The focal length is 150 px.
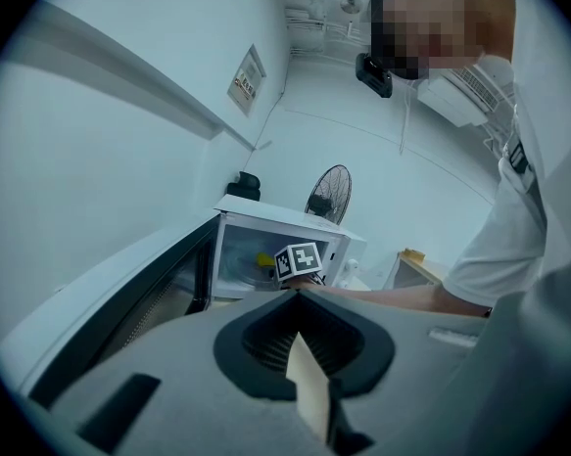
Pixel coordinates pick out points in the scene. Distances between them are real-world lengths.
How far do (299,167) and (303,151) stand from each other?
0.712 ft

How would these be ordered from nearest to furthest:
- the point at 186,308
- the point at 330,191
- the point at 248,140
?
the point at 186,308, the point at 330,191, the point at 248,140

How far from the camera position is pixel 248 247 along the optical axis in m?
0.62

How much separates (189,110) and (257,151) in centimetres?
105.4

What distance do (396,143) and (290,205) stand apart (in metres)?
1.64

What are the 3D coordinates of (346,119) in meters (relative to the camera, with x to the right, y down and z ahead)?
(0.756, -1.361, 1.501)

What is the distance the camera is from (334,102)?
4.811 feet

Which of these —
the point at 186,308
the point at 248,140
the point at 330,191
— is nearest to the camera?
the point at 186,308

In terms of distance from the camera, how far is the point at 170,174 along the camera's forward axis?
2.810 ft

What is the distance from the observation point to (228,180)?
1.45 m

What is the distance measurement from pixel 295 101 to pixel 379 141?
1213 mm

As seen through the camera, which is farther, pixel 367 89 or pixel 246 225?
pixel 367 89

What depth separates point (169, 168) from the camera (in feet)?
2.71

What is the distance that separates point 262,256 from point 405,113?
2512mm

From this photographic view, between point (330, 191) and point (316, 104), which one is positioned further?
point (316, 104)

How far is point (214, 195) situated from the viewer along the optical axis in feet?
4.33

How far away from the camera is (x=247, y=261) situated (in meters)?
0.52

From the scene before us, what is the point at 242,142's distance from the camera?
1.39 meters

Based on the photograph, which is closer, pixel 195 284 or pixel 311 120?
pixel 195 284

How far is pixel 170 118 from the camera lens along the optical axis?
657 millimetres

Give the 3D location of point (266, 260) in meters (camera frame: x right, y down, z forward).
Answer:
(-0.060, 0.107, 0.474)

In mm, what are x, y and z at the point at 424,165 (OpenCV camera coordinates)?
(1890, -827, 1433)

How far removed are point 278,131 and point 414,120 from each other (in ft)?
6.29
